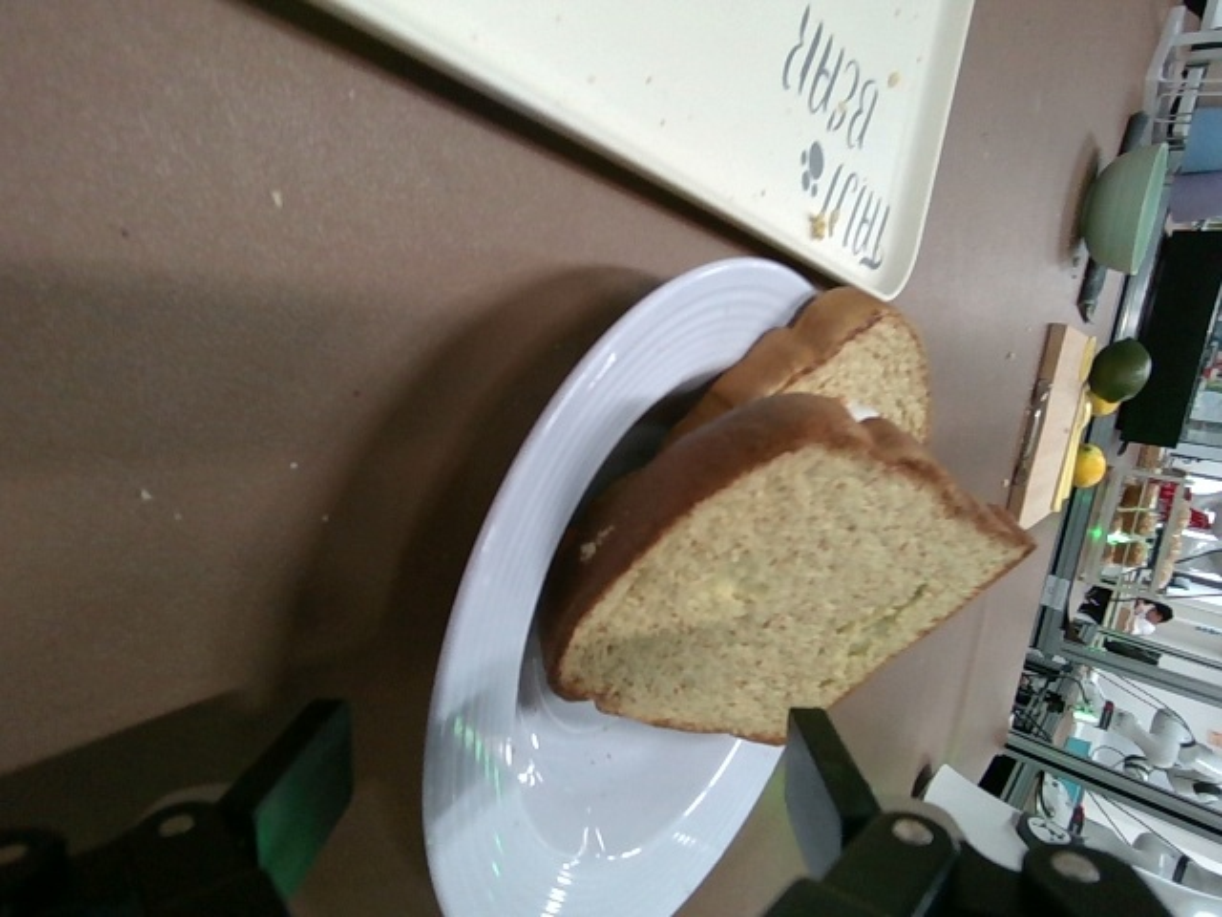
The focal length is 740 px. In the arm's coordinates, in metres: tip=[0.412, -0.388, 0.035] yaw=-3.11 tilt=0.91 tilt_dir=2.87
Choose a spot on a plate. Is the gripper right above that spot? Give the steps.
Plate: pixel (566, 807)
Going straight down, the gripper lands at: (521, 718)
Error right in the picture ≈ 0.026 m
Error up in the picture ≈ -0.053 m
Picture right, in the arm's axes = (cos(yaw), sin(yaw)) = (cos(-3.11), sin(-3.11)) = (-1.000, -0.032)
Picture up, in the arm's axes = (-sin(yaw), cos(yaw)) = (0.032, -1.000)
Move = error right * picture right + error up * picture up = 0.026 * (-1.000, -0.032) + (-0.053) * (0.032, -1.000) = (-0.028, 0.052) m
Goal = tip + move = (0.412, -0.388) + (-0.028, 0.052) = (0.384, -0.336) m
Length of the move = sqrt((-0.028)^2 + 0.052^2) = 0.059 m
Lined up (within 0.02 m)? 0.059 >= 0.02, so no
